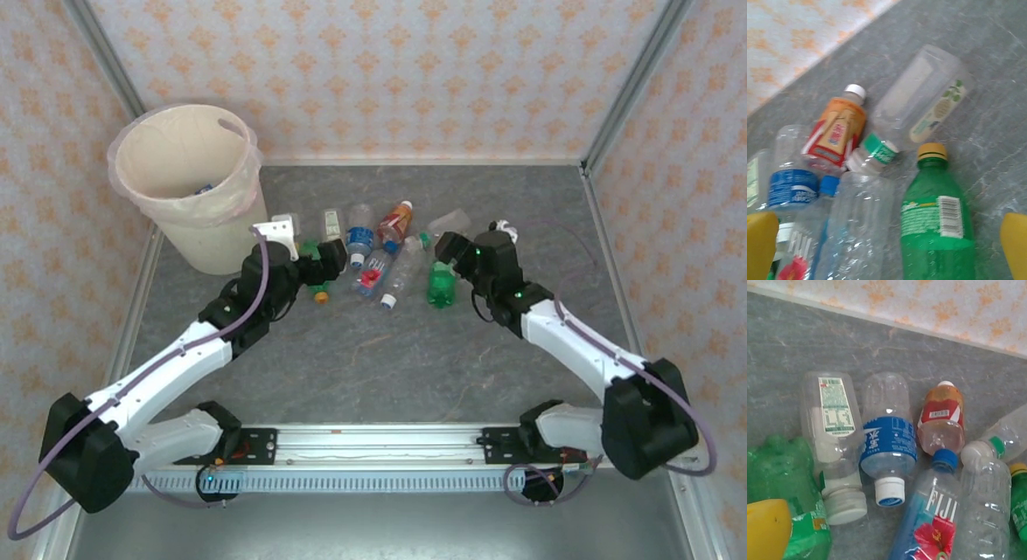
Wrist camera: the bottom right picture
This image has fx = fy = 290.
Q1. How much more must the gripper move forward for its fingers to be level with the Fiji bottle at (925, 531)? Use inches.
A1. 4.9 in

Q2. Measure the sideways offset of the Fiji bottle at (925, 531) from the jaws. Use inches.
A2. 0.1 in left

Q3. In the gripper's frame of reference, is the Fiji bottle at (925, 531) up or down from the jaws' axis, and how much? Use inches.
A3. 5.9 in down

